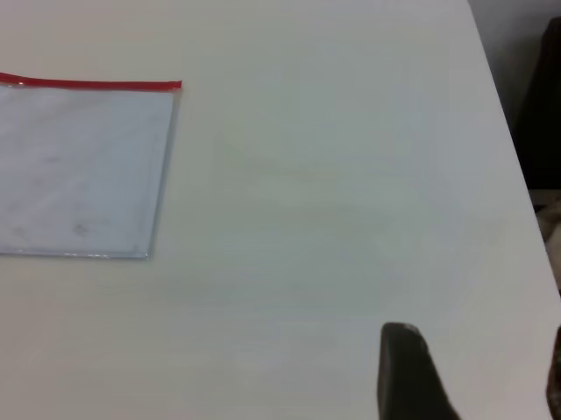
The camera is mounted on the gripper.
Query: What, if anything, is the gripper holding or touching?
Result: Nothing at all
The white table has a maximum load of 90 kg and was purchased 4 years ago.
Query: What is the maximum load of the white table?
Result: The maximum load of the white table is 90 kg.
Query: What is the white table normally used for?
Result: It is normally used as a flat surface on which to place items or carry out work.
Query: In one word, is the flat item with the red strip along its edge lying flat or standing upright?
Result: Flat
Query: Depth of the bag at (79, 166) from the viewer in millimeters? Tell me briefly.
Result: That's 572 mm.
